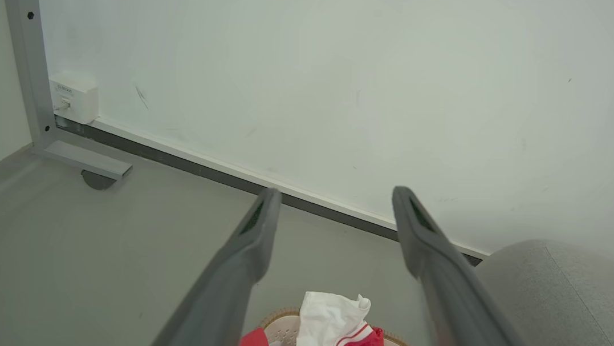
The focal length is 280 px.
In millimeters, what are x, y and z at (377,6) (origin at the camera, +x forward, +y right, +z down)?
(529, 138, -325)

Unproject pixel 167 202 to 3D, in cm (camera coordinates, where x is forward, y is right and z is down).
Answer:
(71.2, -34.0, 7.2)

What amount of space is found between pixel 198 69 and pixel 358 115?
37.9 cm

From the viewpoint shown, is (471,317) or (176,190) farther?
(176,190)

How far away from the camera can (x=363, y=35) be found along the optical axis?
1.836 feet

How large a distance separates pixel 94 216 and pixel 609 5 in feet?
3.711

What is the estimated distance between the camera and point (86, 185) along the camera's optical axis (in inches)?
26.32

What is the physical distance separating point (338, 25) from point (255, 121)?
0.293 meters

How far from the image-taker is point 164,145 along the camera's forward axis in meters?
0.760

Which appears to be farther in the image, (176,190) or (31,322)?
(176,190)

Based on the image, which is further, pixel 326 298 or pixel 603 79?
pixel 603 79

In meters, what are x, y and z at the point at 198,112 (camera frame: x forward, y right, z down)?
(0.706, -0.264, -0.149)

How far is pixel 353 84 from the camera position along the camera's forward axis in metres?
0.619

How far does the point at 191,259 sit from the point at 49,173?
0.386 metres

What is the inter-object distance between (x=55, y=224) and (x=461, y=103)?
2.952 feet

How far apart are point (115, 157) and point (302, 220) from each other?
51.8 cm

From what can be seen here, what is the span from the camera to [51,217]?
58.8 centimetres

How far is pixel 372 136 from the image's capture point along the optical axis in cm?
68.5

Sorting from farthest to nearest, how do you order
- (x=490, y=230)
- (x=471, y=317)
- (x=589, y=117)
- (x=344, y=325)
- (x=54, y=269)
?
(x=490, y=230) → (x=589, y=117) → (x=54, y=269) → (x=344, y=325) → (x=471, y=317)

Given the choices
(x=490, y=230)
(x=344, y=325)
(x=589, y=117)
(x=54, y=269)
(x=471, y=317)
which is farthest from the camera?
(x=490, y=230)

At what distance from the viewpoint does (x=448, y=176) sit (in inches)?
28.51

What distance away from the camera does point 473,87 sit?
23.14 inches

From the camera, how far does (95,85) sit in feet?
2.265
